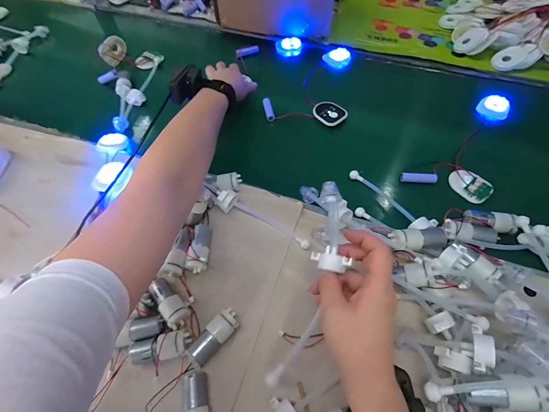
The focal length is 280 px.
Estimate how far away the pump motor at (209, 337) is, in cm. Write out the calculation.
Opposite edges: (235, 312), (191, 361)
Real size: about 7.3 cm
Size in pixels = sqrt((235 - 191)^2 + (361 - 312)^2) = 66 px
Distance from the camera = focal length * real size / size in pixels = 280 * 7.3 / 66 = 31.0 cm
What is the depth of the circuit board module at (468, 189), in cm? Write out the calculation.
Opposite edges: (450, 173), (488, 198)
Real size: about 6.9 cm
Size in pixels = sqrt((488 - 450)^2 + (198 - 173)^2) = 45 px
Distance from the camera = focal length * real size / size in pixels = 280 * 6.9 / 45 = 42.9 cm
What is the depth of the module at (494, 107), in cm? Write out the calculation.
Opposite edges: (475, 108), (510, 108)
Real size: about 6.3 cm
Size in pixels = 510 - 475 = 35 px
Distance from the camera = focal length * real size / size in pixels = 280 * 6.3 / 35 = 50.4 cm
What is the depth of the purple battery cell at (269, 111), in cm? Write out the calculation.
Opposite edges: (264, 97), (271, 121)
Real size: about 4.6 cm
Size in pixels = sqrt((271 - 264)^2 + (121 - 97)^2) = 25 px
Distance from the camera = focal length * real size / size in pixels = 280 * 4.6 / 25 = 51.5 cm
